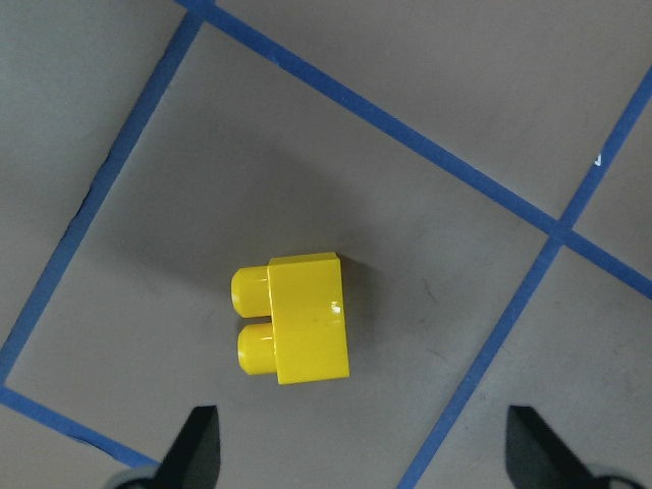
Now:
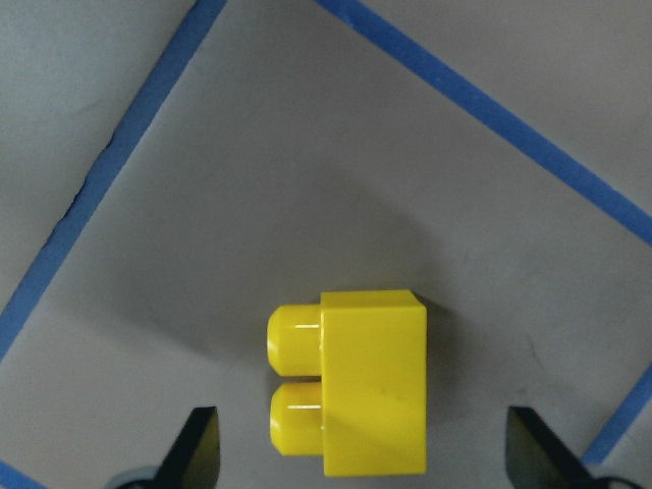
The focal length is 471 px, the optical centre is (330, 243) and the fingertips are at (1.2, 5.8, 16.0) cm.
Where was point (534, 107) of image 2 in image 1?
[414, 114]
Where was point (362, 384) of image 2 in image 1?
[300, 316]
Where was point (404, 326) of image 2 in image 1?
[326, 273]
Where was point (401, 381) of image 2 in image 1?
[327, 312]
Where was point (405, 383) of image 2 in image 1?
[330, 313]
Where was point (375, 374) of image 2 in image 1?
[309, 308]
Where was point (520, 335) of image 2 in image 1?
[417, 279]
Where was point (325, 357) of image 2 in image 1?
[272, 299]
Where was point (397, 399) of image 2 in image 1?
[325, 325]
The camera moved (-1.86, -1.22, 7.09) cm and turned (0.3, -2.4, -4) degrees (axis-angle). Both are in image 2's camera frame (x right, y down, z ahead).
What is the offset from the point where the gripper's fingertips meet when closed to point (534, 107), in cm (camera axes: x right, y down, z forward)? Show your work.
Same point in image 1: (414, 114)
Lens distortion: small
With the camera's turn undone = (414, 114) rotated by (-0.3, 2.4, 4) degrees = (443, 122)
Parallax in x = 443 − 534 = -91 px
Pixels from centre = 443 − 330 = 113 px
Depth = (focal length × move right − pixels from centre × move ahead) / parallax = (471 × (-1.86) − 113 × 7.09) / (-91) = (-876.06 − 801.17) / (-91) = -1677.23 / (-91) = 18.4 cm
Right of the camera = (x − centre x) × depth / focal length = (534 − 330) × 18.4 / 471 = 8.0 cm
Down from the camera = (y − centre y) × depth / focal length = (107 − 243) × 18.4 / 471 = -5.3 cm
From the fingertips = (right, down, depth) − fingertips = (8.0, -5.3, 18.4) − (1.2, 5.8, 16.0) = (6.8, -11.1, 2.4) cm
Would the fingertips close on that exact spot? no
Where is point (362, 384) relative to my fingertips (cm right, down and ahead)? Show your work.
Same point in image 1: (300, 316)
Lens distortion: small
With the camera's turn undone = (300, 316) rotated by (-0.3, 2.4, 4) degrees = (315, 317)
Parallax in y = 317 − 384 = -67 px
Pixels from centre = 317 − 243 = 74 px
Depth = (focal length × move down − pixels from centre × move ahead) / parallax = (471 × (-1.22) − 74 × 7.09) / (-67) = (-574.62 − 524.66) / (-67) = -1099.28 / (-67) = 16.4 cm
Right of the camera = (x − centre x) × depth / focal length = (362 − 330) × 16.4 / 471 = 1.1 cm
Down from the camera = (y − centre y) × depth / focal length = (384 − 243) × 16.4 / 471 = 4.9 cm
From the fingertips = (right, down, depth) − fingertips = (1.1, 4.9, 16.4) − (1.2, 5.8, 16.0) = (-0.1, -0.9, 0.4) cm
Would the fingertips close on that exact spot? yes
